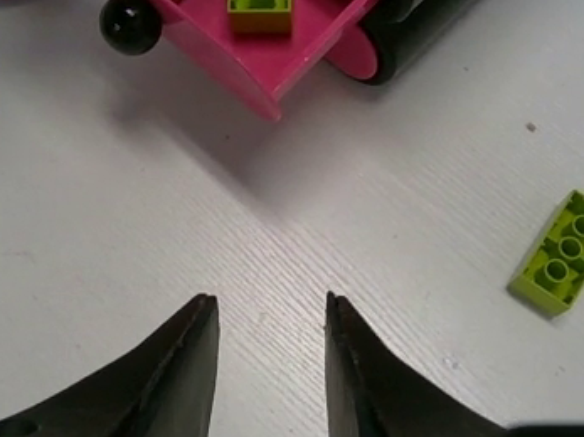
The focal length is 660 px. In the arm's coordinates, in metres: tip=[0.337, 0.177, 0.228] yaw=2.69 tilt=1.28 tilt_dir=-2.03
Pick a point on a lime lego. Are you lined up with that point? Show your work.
Lime lego: pixel (566, 251)
Spot straight below the gripper: (277, 425)
Error right in the picture ≈ 0.159 m
Error up in the picture ≈ 0.093 m
Picture right, in the arm's axes = (cos(yaw), sin(yaw)) = (cos(2.69), sin(2.69)) = (-0.900, 0.436)
Picture up, in the arm's axes = (-sin(yaw), cos(yaw)) = (-0.436, -0.900)
Move = error right * picture right + error up * picture up = 0.159 * (-0.900, 0.436) + 0.093 * (-0.436, -0.900) = (-0.184, -0.014) m
New position = tip + move = (0.337, 0.177) + (-0.184, -0.014) = (0.153, 0.163) m
Length of the move = sqrt((-0.184)^2 + (-0.014)^2) = 0.185 m
Lined up (within 0.02 m)? 0.185 >= 0.02, so no
